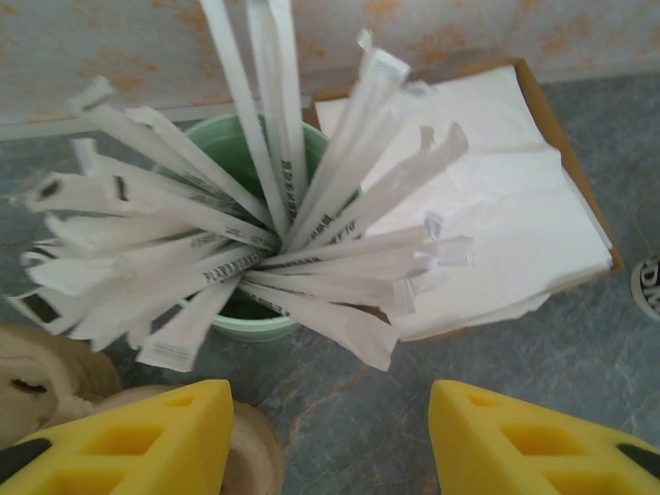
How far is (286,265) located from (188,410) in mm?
136

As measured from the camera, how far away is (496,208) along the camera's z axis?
1.111 ft

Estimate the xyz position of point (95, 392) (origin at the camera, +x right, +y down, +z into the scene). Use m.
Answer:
(-0.126, 0.079, 0.220)

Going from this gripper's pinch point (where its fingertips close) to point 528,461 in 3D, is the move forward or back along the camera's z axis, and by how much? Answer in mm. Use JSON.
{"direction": "back", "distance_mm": 35}

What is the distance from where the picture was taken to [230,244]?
208mm

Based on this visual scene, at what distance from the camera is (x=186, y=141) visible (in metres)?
0.183

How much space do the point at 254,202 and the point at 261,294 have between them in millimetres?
65

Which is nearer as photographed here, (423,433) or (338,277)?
(338,277)

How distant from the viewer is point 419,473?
31.4cm

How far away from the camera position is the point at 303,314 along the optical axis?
0.520 feet

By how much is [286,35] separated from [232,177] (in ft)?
0.274

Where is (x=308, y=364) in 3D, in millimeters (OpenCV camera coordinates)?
(-13, 92, 323)

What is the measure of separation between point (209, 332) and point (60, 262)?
0.220 meters

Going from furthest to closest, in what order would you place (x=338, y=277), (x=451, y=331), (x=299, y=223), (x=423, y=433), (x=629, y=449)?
(x=423, y=433) → (x=451, y=331) → (x=299, y=223) → (x=338, y=277) → (x=629, y=449)

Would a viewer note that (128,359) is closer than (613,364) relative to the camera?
Yes

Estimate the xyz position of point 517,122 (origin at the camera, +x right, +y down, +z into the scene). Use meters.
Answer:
(0.173, -0.114, 0.363)

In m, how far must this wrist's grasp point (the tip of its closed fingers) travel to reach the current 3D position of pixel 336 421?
0.243

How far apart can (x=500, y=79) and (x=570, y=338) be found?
246 mm

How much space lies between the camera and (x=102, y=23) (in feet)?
0.924

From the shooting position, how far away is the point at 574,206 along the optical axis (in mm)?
343

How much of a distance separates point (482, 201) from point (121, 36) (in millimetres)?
308

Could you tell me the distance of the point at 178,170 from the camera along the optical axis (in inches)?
7.41

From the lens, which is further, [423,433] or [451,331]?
[423,433]

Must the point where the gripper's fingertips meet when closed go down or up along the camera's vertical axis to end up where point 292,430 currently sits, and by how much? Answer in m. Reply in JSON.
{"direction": "down", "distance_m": 0.104}

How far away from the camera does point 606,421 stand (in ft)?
1.145

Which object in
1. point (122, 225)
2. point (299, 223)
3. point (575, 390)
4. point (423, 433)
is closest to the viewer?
point (122, 225)

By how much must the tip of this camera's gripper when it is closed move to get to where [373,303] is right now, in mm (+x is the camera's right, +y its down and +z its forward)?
(15, -17, 40)
